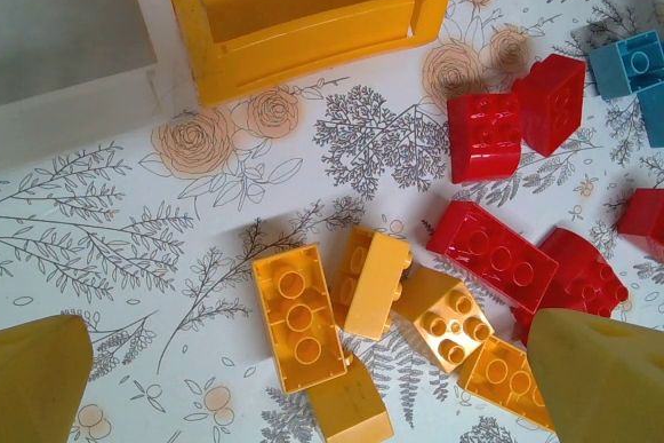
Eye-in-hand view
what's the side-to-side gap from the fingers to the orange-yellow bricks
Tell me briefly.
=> I'd say 0.4 centimeters left.
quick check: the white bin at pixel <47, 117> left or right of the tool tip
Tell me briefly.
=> Going by the photo, left.
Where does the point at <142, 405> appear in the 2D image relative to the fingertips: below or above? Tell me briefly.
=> The point at <142, 405> appears below the fingertips in the 2D image.
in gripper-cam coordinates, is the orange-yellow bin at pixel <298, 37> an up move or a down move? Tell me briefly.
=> Up, in the image.
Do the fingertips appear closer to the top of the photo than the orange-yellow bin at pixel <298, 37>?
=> No.
